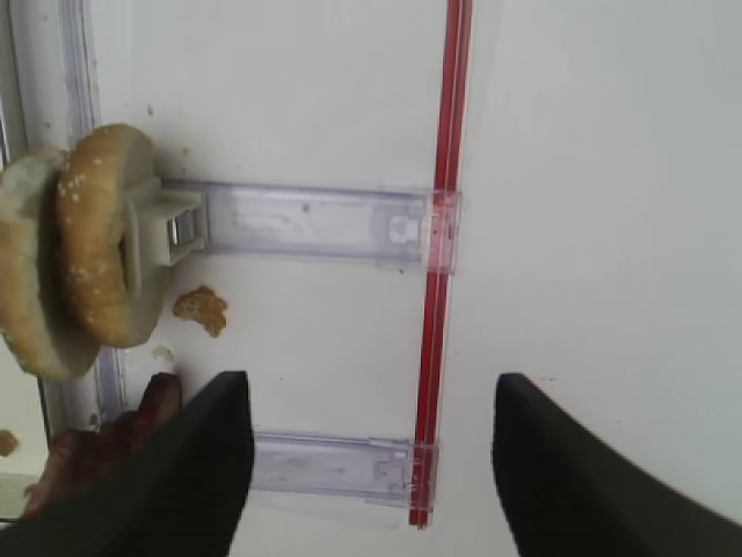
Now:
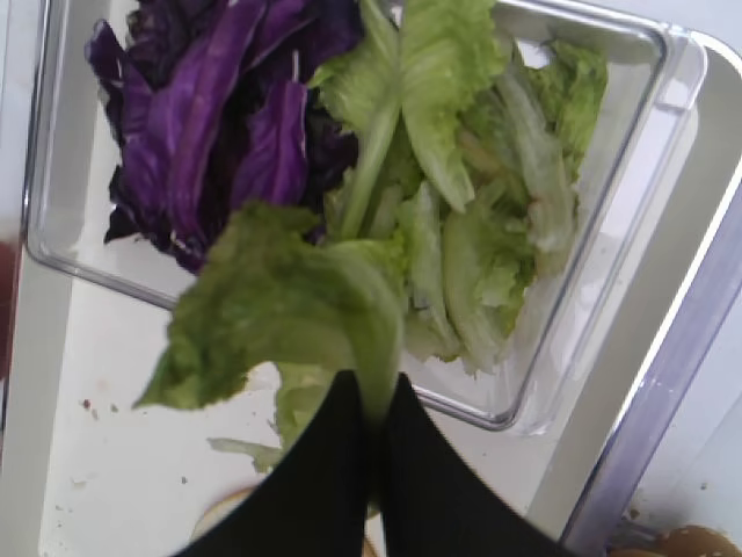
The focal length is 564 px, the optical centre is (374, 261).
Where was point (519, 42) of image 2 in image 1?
out of view
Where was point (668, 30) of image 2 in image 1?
out of view
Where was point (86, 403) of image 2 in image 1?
out of view
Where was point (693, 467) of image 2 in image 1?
[132, 93]
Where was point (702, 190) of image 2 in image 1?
out of view
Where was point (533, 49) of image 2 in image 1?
out of view
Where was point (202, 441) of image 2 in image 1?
out of view
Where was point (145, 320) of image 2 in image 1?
out of view
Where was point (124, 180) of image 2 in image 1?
out of view
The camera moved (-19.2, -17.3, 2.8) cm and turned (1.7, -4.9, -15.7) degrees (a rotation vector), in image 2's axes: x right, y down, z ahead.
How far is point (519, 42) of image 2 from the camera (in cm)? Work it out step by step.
Same point in image 1: out of view, so can't triangulate
Depth ≈ 19.6 cm
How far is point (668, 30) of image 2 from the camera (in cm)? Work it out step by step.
Same point in image 1: out of view, so can't triangulate
Depth ≈ 15.5 cm
